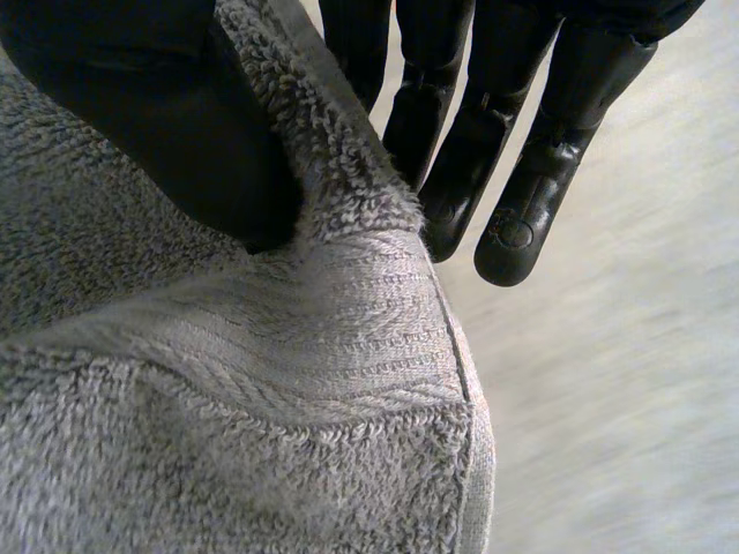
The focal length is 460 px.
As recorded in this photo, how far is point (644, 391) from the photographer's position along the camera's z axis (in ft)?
1.61

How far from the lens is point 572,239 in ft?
1.61

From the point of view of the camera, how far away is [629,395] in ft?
1.61

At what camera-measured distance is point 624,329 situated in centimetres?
48.8

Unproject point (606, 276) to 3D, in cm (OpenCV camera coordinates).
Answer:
(26.0, 0.3, 48.7)

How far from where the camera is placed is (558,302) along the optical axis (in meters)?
0.49

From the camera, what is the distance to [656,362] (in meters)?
0.49

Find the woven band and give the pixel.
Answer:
[346,300]

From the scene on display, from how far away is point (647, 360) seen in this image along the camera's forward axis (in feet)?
1.60

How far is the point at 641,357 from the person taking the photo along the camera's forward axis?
1.602 ft

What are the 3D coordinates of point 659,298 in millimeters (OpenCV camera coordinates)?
(317, 27, 486)
